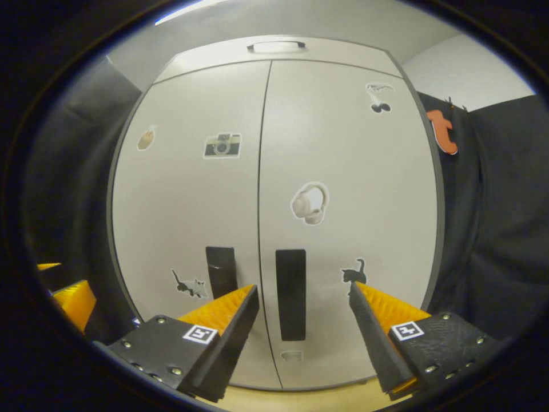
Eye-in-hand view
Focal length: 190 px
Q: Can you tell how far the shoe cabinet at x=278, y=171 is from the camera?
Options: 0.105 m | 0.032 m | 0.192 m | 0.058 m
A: 0.192 m
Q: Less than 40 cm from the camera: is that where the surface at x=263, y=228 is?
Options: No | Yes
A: Yes
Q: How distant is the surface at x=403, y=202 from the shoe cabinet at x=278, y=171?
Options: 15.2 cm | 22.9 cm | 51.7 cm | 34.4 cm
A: 15.2 cm
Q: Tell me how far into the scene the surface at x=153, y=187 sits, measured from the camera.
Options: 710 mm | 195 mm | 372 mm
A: 195 mm
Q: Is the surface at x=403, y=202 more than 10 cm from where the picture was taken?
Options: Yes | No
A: Yes
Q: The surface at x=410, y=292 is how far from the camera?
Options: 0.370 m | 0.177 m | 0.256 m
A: 0.177 m
